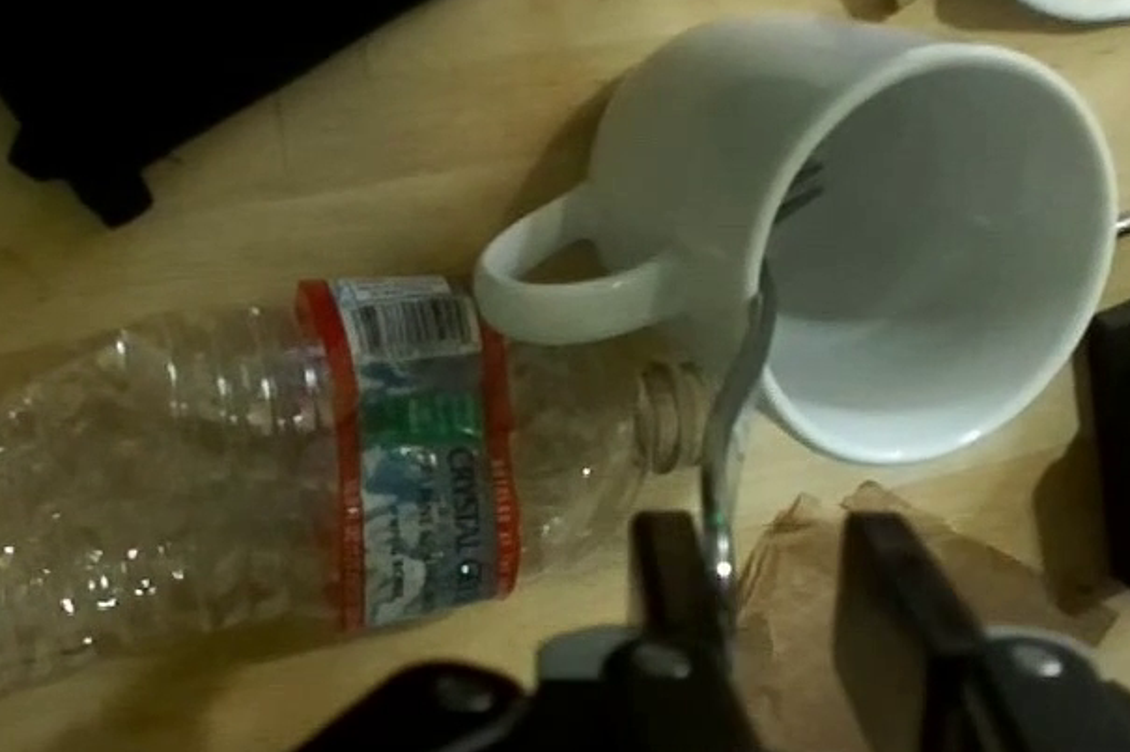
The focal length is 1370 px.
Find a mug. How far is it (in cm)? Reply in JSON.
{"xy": [860, 155], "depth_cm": 32.1}
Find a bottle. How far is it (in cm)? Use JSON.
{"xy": [322, 463], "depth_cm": 29.0}
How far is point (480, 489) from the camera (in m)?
0.30
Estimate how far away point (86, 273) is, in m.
0.30
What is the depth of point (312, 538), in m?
0.30
